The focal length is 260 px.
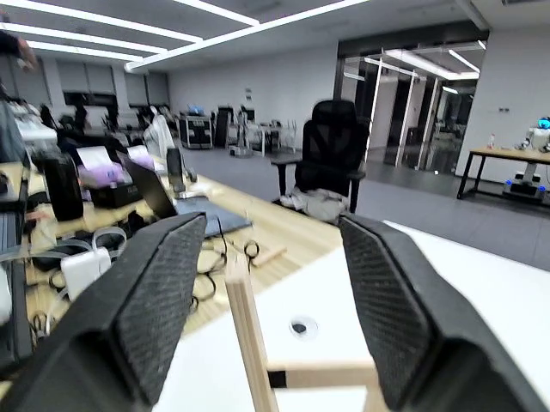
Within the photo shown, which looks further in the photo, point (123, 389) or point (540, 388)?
point (540, 388)

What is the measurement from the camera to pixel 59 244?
2.329 feet

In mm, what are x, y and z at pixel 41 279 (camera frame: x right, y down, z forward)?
(-529, 149, 590)

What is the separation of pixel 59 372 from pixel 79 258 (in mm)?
557

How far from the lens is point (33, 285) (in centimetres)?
56.6

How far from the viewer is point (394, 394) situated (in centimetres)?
6.3

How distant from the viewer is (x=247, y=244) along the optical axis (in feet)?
2.59

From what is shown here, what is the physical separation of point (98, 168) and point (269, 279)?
793 mm

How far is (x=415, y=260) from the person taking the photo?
0.208 feet

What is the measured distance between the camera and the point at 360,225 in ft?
0.27

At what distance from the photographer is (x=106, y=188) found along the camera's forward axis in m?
0.99

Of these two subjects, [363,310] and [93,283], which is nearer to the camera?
[93,283]

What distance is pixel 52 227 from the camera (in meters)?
0.84

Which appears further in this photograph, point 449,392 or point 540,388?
point 540,388

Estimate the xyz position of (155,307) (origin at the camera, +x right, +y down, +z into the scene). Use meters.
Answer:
(-0.028, 0.022, 0.062)

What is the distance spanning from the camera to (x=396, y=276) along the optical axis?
6.1 cm

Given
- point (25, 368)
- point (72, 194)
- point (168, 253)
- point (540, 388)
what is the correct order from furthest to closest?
point (72, 194)
point (540, 388)
point (168, 253)
point (25, 368)

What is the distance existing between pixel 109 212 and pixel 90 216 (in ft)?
0.20

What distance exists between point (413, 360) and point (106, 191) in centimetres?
115.5

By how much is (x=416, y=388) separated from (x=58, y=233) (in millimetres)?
1027

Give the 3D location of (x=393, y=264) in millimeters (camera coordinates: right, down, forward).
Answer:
(29, 12, 63)

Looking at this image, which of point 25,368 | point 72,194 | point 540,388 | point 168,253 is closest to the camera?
point 25,368

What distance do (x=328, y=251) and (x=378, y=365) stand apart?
717mm
